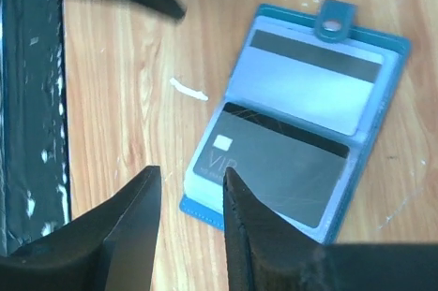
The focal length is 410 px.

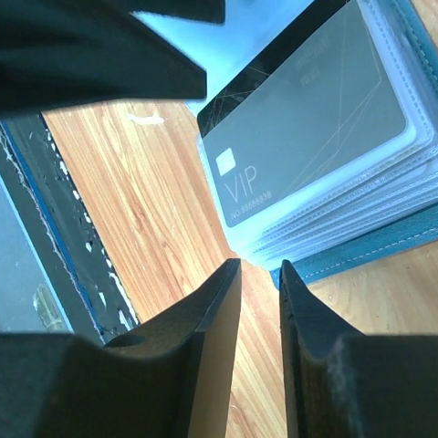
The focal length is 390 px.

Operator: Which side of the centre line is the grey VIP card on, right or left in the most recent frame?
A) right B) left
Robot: A
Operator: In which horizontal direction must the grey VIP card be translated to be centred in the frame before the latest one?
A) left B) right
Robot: A
